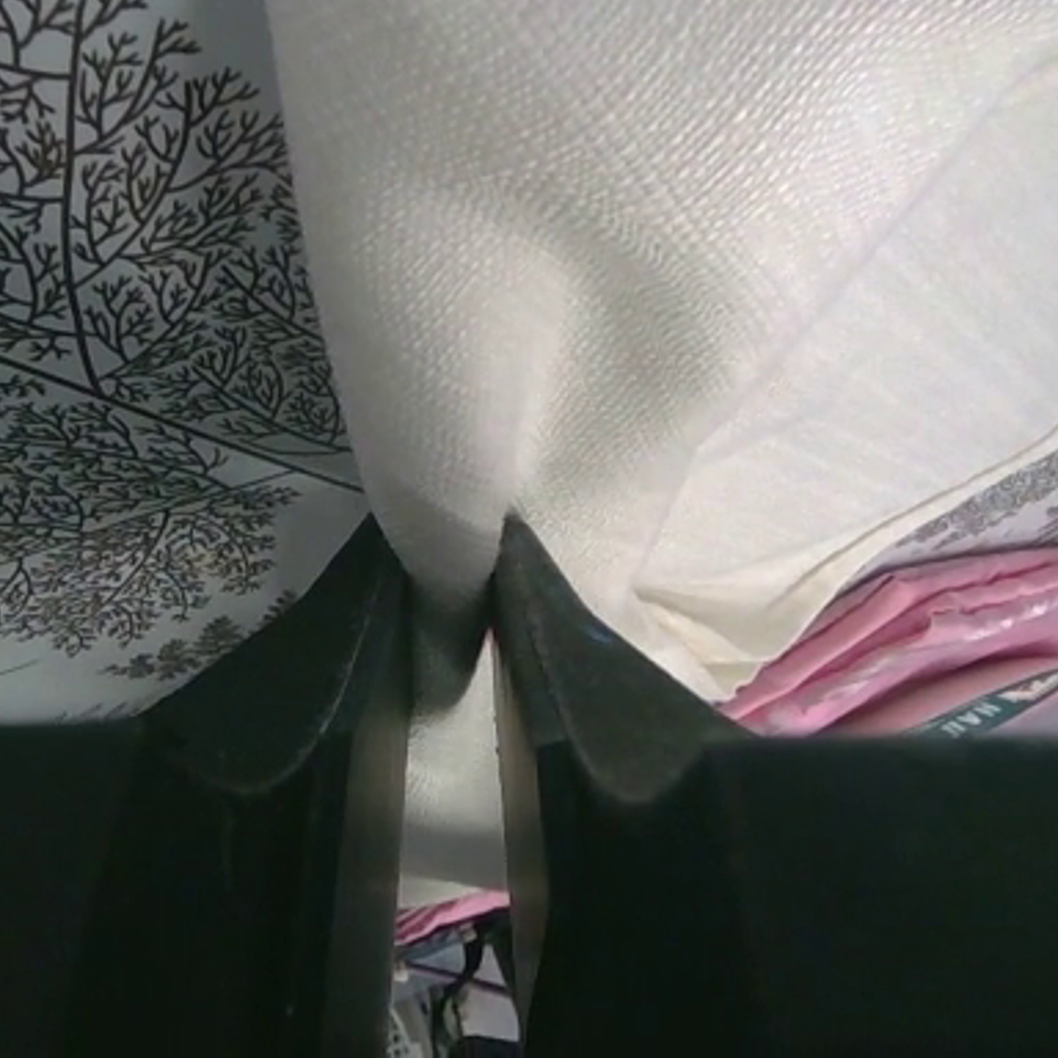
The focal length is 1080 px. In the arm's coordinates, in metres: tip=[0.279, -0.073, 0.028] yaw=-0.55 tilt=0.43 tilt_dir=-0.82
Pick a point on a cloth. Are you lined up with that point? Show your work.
Cloth: at (803, 119)
Going straight down, the gripper lands at: (413, 459)
Error right in the picture: about 0.037 m
Error up in the picture: about 0.062 m
Picture right, in the arm's axes = (cos(yaw), sin(yaw)) = (cos(-0.55), sin(-0.55)) = (0.853, -0.523)
Picture up, in the arm's axes = (-sin(yaw), cos(yaw)) = (0.523, 0.853)
Move = error right * picture right + error up * picture up = 0.037 * (0.853, -0.523) + 0.062 * (0.523, 0.853) = (0.064, 0.034) m
New position = tip + move = (0.279, -0.073) + (0.064, 0.034) = (0.343, -0.039) m
Length of the move = sqrt(0.064^2 + 0.034^2) = 0.072 m
Lined up (within 0.02 m)? 0.072 >= 0.02, so no
